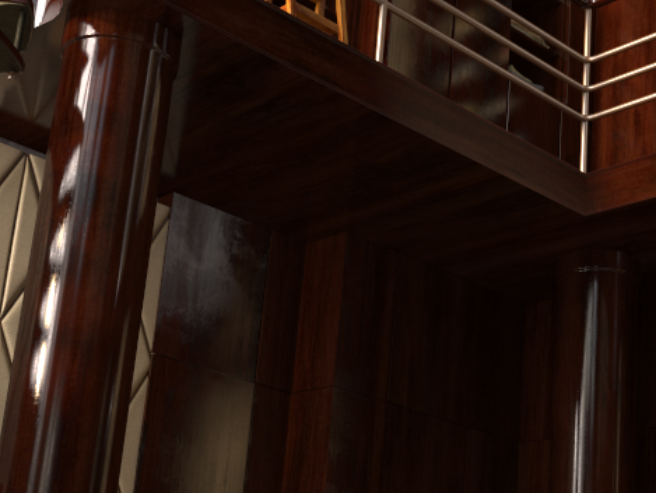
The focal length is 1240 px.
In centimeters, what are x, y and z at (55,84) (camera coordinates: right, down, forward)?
(-83, -49, 381)

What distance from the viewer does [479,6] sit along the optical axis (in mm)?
5257

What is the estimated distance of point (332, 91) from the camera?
12.1 feet

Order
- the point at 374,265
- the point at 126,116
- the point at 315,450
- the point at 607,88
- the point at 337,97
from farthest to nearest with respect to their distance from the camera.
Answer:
1. the point at 607,88
2. the point at 374,265
3. the point at 315,450
4. the point at 337,97
5. the point at 126,116

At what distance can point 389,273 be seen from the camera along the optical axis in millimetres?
4848

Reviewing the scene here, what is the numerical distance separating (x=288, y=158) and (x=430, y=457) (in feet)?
4.52

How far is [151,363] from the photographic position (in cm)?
430

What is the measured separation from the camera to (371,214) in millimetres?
4574

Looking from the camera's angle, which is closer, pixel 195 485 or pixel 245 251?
pixel 195 485

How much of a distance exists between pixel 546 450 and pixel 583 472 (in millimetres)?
620

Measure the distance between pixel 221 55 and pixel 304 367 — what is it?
153 centimetres

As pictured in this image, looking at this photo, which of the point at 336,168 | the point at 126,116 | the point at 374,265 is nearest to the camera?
the point at 126,116

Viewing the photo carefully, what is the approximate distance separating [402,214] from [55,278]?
173cm

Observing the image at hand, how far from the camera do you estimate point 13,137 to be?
4208 millimetres

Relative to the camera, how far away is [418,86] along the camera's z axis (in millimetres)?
3942

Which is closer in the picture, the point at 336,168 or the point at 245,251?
the point at 336,168

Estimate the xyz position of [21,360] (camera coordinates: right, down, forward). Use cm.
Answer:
(-77, 29, 308)

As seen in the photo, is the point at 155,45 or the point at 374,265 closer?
the point at 155,45

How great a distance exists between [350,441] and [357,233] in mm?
803

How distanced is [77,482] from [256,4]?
1.44 metres

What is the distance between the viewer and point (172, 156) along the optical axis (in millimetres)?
4234

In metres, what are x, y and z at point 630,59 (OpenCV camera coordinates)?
(1.33, -0.82, 5.55)

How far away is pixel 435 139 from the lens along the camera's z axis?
3.94 meters
